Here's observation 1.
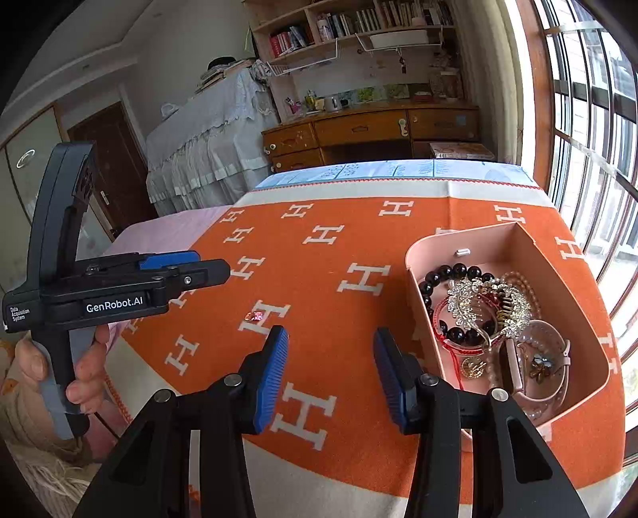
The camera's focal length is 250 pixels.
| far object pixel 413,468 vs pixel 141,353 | pixel 141,353 |
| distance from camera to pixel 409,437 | 13.8 cm |
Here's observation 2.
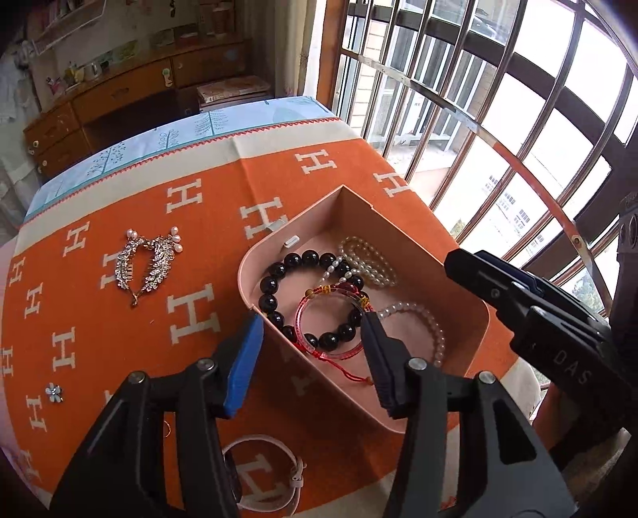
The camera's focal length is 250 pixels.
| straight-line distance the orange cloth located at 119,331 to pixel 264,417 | 14.7 cm |
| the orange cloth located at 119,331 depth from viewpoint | 16.1 cm |
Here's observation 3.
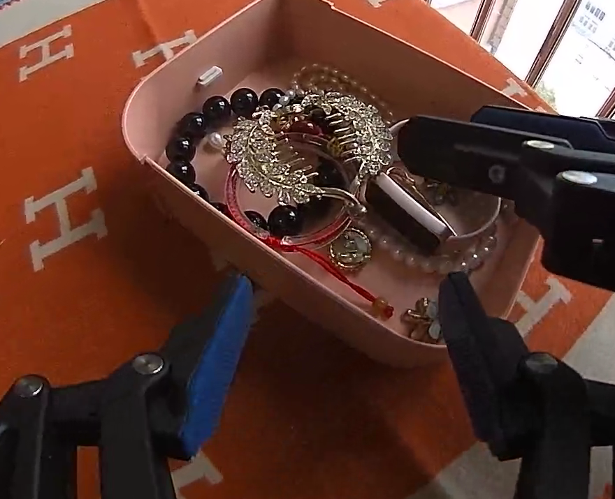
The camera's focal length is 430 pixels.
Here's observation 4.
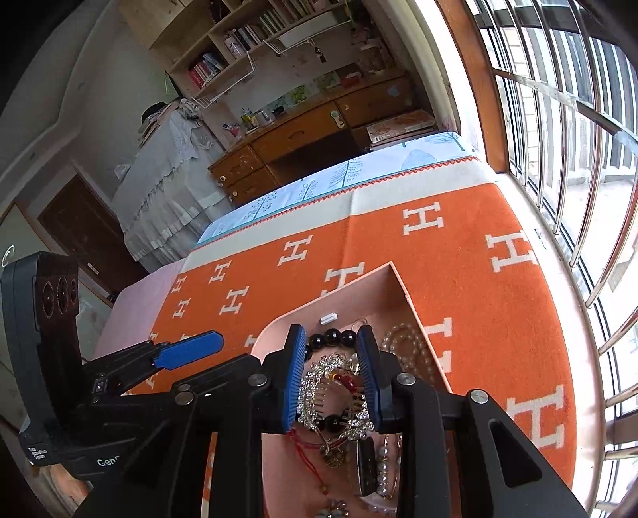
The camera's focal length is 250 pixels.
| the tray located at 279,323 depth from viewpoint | 19.7 cm |
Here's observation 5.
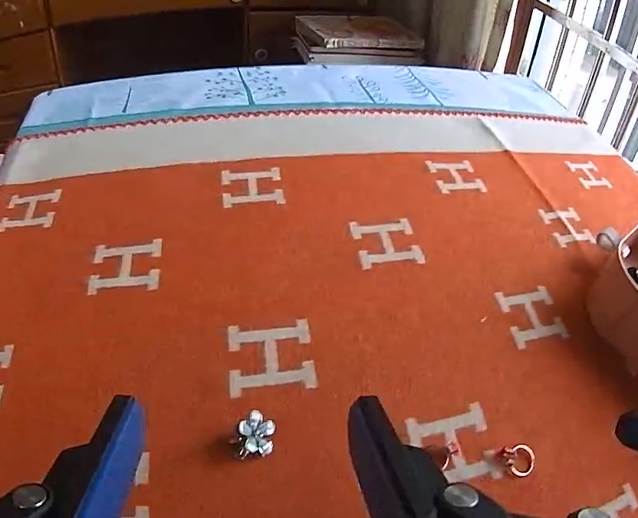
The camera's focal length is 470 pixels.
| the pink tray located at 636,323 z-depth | 25.1 cm |
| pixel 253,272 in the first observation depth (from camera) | 32.2 cm |
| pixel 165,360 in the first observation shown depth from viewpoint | 24.4 cm |
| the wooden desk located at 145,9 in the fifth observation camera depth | 98.0 cm |
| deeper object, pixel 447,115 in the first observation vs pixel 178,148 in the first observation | pixel 178,148 in the first observation |
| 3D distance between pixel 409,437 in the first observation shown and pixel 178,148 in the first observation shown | 241.4 cm |
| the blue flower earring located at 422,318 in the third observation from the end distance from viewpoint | 17.8 cm |
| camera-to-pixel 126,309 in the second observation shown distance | 17.3 cm |
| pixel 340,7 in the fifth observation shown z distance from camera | 111.0 cm |
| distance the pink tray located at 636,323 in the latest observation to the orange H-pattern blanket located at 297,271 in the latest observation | 22.6 cm |
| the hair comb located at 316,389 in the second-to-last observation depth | 16.8 cm |
